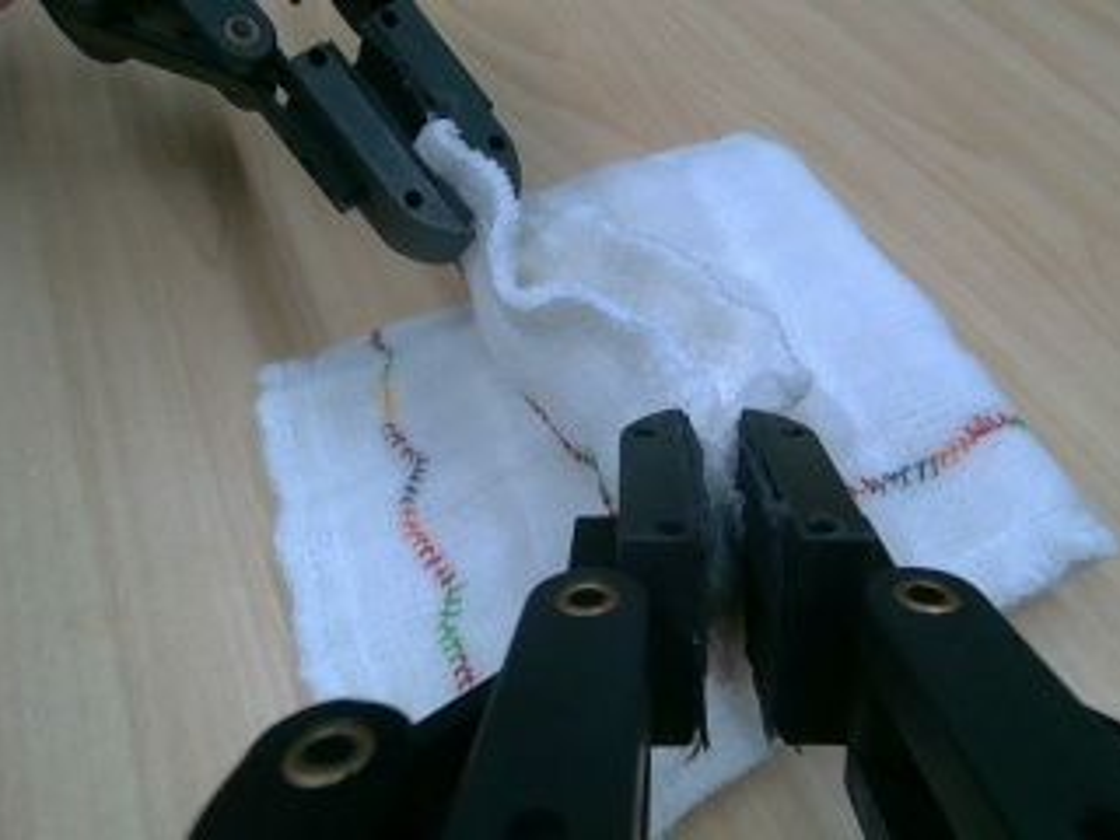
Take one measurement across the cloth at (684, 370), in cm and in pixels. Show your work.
Actual size ≈ 16.0 cm
Edges: (266, 450), (943, 322)
Size in pixels = √((943 - 266)² + (450 - 322)²) = 689 px
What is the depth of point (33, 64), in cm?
26.2
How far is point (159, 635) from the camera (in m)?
0.158
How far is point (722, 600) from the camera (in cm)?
9.8
